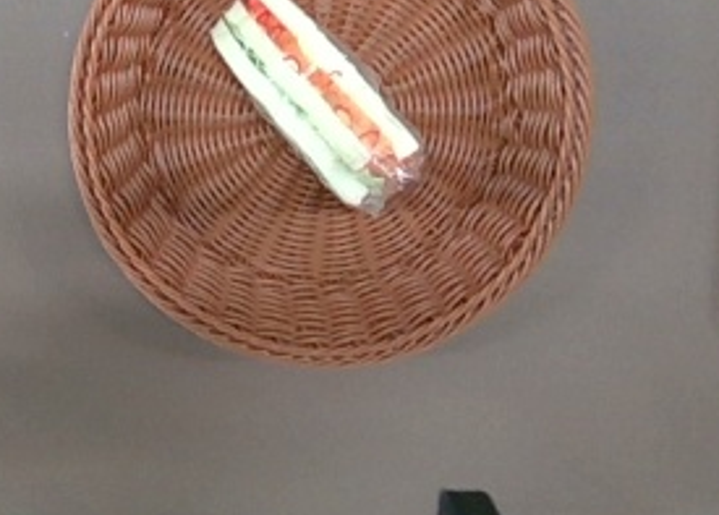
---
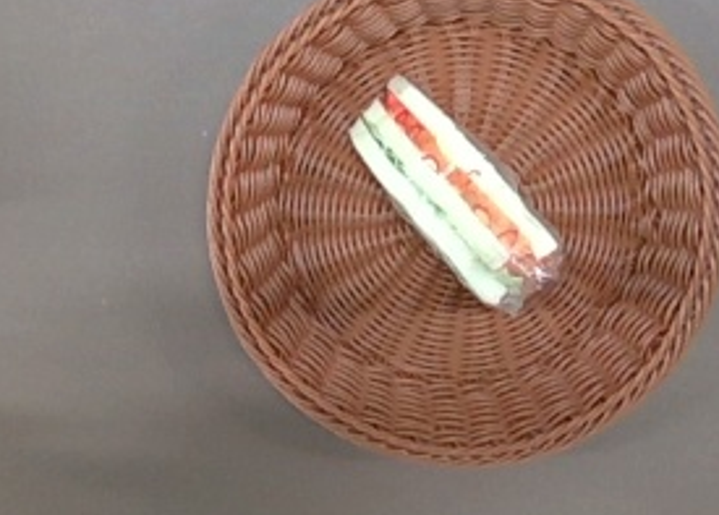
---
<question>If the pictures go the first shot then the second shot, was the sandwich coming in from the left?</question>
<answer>yes</answer>
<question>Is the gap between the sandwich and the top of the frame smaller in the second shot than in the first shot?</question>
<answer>no</answer>
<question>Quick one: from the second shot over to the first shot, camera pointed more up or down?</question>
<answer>down</answer>
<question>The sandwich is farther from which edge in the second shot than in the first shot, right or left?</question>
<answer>left</answer>
